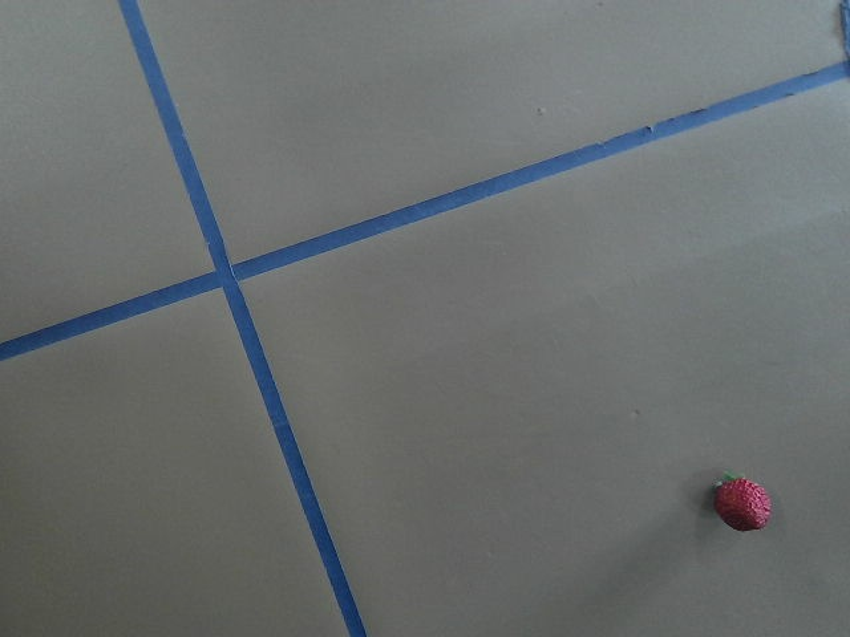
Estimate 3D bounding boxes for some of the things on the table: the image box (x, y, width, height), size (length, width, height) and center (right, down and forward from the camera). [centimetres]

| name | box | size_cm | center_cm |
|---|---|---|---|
| red strawberry | [715, 474, 57, 57] | [2.9, 2.2, 3.1] | [18.6, 10.9, 36.7] |

